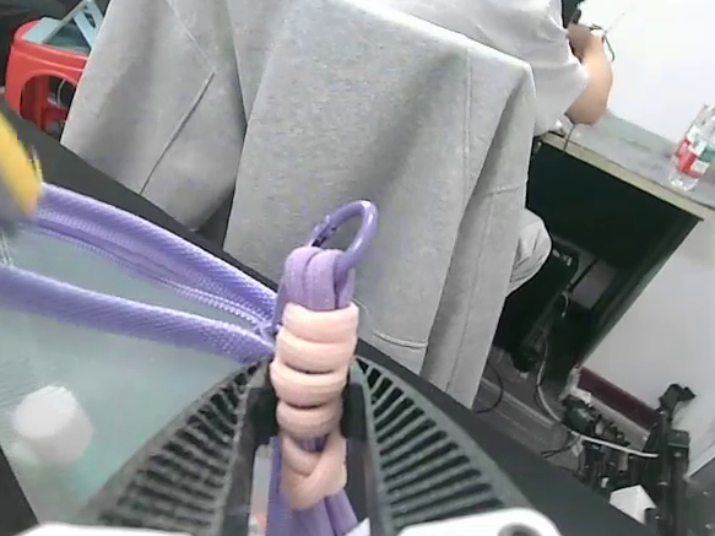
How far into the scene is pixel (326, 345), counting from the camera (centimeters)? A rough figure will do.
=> 12
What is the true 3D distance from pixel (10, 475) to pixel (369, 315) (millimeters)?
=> 377
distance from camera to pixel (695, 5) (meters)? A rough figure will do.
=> 1.40
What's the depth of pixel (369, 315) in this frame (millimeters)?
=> 607
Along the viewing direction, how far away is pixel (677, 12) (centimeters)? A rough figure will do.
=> 143
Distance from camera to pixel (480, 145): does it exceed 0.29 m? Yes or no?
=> Yes
